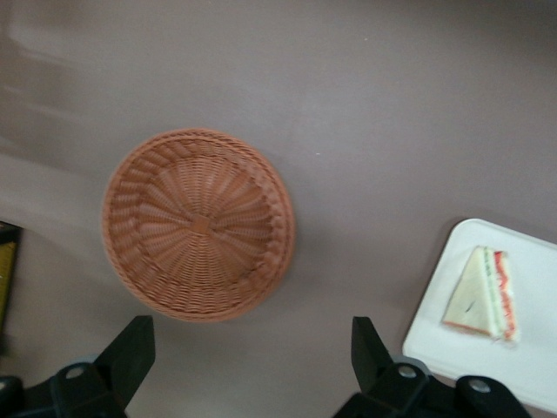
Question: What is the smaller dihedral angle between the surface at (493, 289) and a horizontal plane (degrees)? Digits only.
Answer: 45

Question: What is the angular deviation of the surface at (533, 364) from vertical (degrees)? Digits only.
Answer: 90

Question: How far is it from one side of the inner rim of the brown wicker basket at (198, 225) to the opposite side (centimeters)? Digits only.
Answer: 27.4

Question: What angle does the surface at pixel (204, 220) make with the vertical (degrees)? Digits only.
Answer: 87

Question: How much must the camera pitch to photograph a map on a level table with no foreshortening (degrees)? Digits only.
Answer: 8

